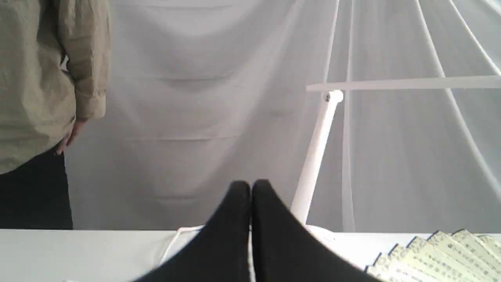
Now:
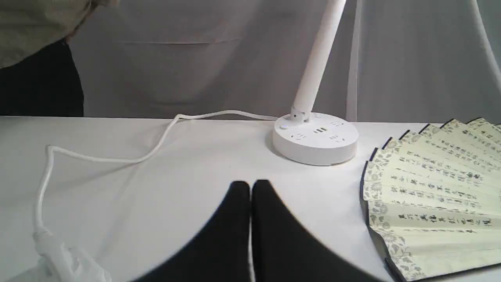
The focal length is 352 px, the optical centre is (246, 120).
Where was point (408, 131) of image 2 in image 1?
[397, 244]
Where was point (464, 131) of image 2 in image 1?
[449, 245]
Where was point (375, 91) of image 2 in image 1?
[368, 188]
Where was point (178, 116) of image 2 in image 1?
[180, 230]
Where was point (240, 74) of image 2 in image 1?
[239, 168]
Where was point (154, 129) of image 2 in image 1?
[156, 243]
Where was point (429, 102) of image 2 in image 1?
[421, 199]
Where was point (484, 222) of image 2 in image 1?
out of view
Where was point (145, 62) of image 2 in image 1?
[149, 157]
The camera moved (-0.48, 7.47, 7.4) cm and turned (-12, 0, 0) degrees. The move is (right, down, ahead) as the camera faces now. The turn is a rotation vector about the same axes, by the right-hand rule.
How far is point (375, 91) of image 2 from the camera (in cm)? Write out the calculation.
In image 1: (368, 188)
Lens distortion: small
Without the rotation = (368, 188) rotated by (12, 0, 0) degrees = (366, 113)
Parallax in y = 113 − 91 = 22 px
Pixels from centre = 113 − 120 = -7 px
Depth = (focal length × move down − pixels from centre × move ahead) ÷ parallax = (352 × 7.47 − (-7) × 7.4) ÷ 22 = (2629.44 − (-51.8)) ÷ 22 = 2681.24 ÷ 22 = 121.9 cm
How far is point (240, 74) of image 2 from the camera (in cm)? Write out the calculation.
In image 1: (239, 168)
Lens distortion: small
Without the rotation = (239, 168) rotated by (12, 0, 0) degrees = (239, 94)
Parallax in y = 94 − 74 = 20 px
Pixels from centre = 94 − 120 = -26 px
Depth = (focal length × move down − pixels from centre × move ahead) ÷ parallax = (352 × 7.47 − (-26) × 7.4) ÷ 20 = (2629.44 − (-192.4)) ÷ 20 = 2821.84 ÷ 20 = 141.1 cm
